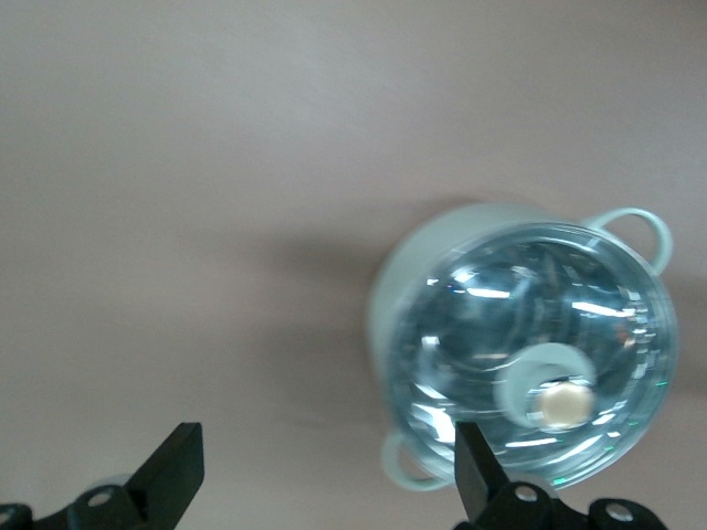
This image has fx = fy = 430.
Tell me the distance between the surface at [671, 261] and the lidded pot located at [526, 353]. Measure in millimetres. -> 269 mm
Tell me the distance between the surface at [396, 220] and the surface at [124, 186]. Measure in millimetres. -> 272 mm
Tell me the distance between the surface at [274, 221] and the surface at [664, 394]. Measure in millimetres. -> 385 mm
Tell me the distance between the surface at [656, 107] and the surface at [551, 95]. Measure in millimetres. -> 107 mm
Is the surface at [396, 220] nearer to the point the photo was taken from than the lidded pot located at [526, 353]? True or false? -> false
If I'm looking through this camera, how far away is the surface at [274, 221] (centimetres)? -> 43.5 cm
